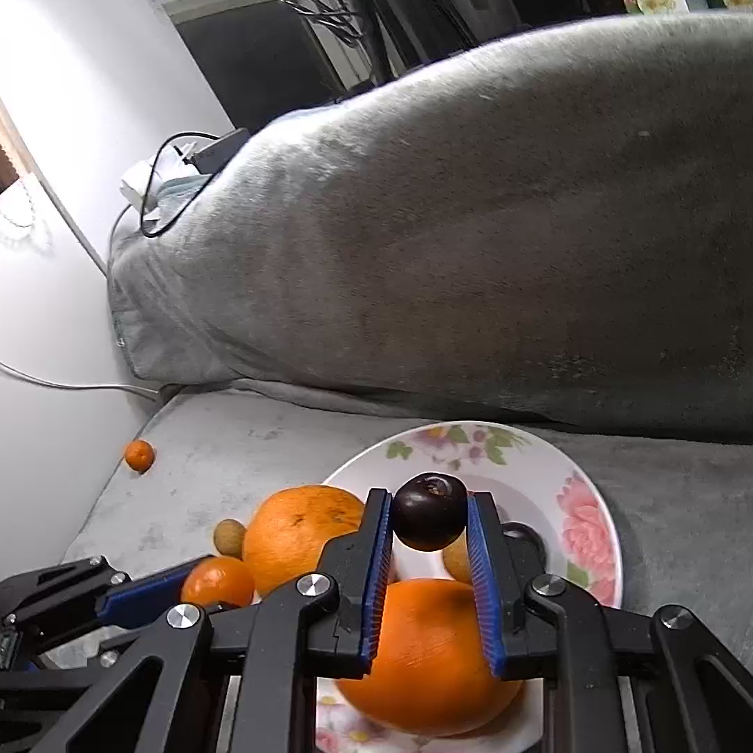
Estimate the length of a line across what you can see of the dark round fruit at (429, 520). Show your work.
Real span ≈ 2.4 cm
Edge pixels: (429, 472), (429, 552)
Span in pixels = 552 - 472 = 80 px
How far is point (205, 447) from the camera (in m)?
0.385
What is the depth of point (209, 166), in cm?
32.3
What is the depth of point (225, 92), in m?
0.590
